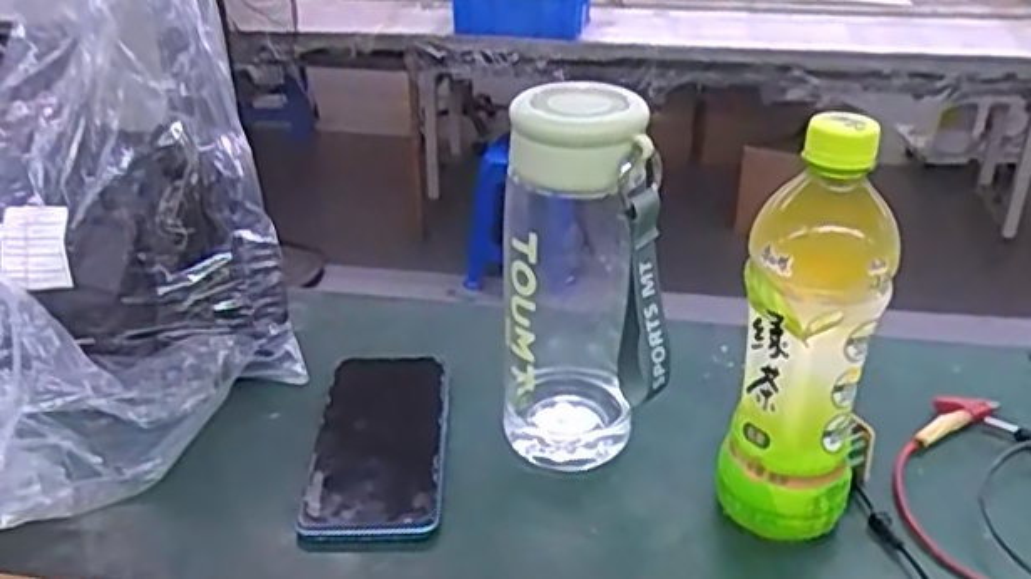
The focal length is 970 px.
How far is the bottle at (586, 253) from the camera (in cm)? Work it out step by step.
Edges: (586, 81), (586, 470)
True size parallel to the image plane ~ 21.2 cm
Size in the image = 470 - 81 = 389 px
Distance = focal length * true size / size in the image = 970 * 21.2 / 389 = 52.9 cm
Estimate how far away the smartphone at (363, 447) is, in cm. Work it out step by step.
Edges: (372, 357), (372, 539)
True size parallel to the image plane ~ 10.6 cm
Size in the image = 539 - 357 = 182 px
Distance = focal length * true size / size in the image = 970 * 10.6 / 182 = 56.5 cm
